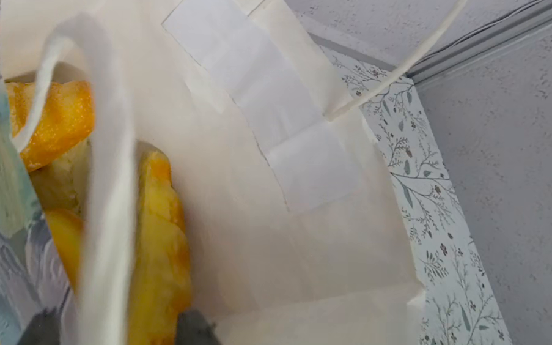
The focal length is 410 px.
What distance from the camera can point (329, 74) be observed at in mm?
222

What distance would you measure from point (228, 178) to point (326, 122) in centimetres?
7.1

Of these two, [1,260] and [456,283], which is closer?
[1,260]

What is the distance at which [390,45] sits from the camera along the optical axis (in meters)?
0.928

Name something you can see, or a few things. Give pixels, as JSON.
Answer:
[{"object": "white cord handle", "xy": [106, 180]}]

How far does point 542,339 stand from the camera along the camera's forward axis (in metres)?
0.901

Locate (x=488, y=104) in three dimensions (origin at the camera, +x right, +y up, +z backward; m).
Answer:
(0.370, 0.132, -0.960)

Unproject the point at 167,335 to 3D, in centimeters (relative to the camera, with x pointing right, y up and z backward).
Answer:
(-6.6, -9.2, -25.9)

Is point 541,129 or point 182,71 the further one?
point 541,129

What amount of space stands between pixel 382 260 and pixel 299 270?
44 mm

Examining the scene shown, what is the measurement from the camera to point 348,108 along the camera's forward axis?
0.222 meters

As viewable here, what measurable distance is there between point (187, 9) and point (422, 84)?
0.878 m

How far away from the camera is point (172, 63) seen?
0.243m

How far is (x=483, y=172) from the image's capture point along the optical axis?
0.962 meters

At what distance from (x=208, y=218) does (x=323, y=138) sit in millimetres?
95

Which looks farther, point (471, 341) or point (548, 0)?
point (548, 0)

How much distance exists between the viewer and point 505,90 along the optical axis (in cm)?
94.4

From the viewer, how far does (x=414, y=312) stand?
200 mm
